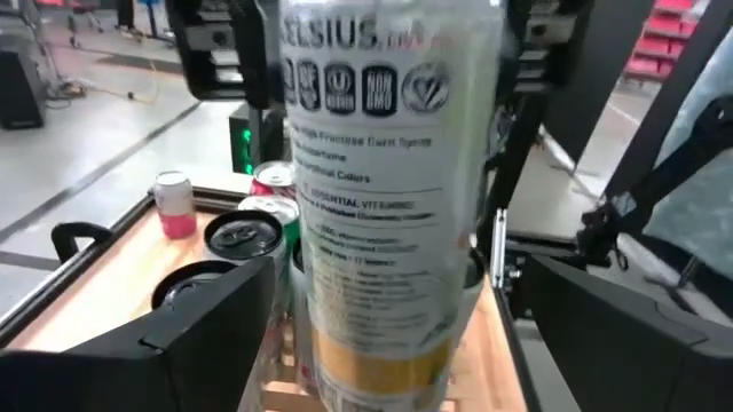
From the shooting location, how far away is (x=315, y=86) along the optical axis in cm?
7.7

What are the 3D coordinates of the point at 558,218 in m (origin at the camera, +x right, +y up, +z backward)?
(1.321, -0.061, -2.576)

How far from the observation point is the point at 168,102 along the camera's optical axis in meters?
3.61

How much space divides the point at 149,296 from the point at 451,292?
63.6 centimetres

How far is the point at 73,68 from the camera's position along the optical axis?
400.8cm

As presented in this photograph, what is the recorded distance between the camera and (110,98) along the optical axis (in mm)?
3509

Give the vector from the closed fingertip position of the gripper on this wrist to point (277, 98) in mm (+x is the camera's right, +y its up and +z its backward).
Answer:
(-50, 67, -53)

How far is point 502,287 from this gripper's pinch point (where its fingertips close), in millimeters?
664

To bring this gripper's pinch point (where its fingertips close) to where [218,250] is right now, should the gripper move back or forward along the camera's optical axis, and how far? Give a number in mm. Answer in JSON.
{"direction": "forward", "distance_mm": 130}

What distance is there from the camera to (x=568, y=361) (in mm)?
87

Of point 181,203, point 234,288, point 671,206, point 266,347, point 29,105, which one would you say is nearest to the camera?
point 234,288

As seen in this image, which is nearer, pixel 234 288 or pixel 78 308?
pixel 234 288

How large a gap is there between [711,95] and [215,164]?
9.716 ft

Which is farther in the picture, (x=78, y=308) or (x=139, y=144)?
(x=139, y=144)

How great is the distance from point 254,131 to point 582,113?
8.598ft

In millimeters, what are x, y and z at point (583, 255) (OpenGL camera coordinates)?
(463, -100, -795)

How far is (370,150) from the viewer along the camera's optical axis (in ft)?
0.26

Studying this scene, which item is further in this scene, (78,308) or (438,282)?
(78,308)

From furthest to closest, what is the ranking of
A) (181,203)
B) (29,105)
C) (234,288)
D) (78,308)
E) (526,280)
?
(29,105) > (181,203) > (78,308) > (526,280) > (234,288)

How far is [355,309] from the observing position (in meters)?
0.10

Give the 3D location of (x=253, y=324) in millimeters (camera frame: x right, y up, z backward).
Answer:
(-28, -28, -91)

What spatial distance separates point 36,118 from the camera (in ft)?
9.42

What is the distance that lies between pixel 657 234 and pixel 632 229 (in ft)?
5.73

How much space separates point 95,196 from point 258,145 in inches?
44.07

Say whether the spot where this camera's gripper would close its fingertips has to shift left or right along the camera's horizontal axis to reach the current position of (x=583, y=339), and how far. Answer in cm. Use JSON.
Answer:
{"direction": "right", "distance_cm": 3.8}

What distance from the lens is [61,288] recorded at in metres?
0.58

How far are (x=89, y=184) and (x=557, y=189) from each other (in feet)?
11.01
